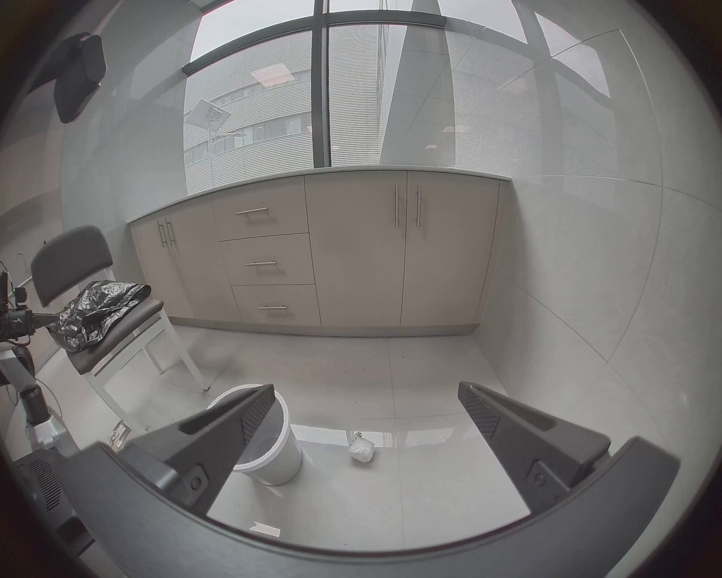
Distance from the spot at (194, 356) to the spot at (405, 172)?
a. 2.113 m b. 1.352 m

b

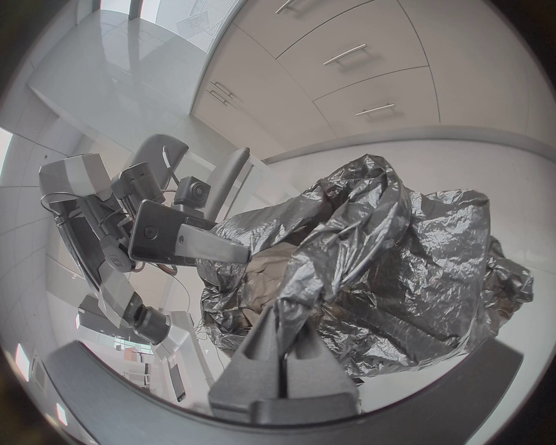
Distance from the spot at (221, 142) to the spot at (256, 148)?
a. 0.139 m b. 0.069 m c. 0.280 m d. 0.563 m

c

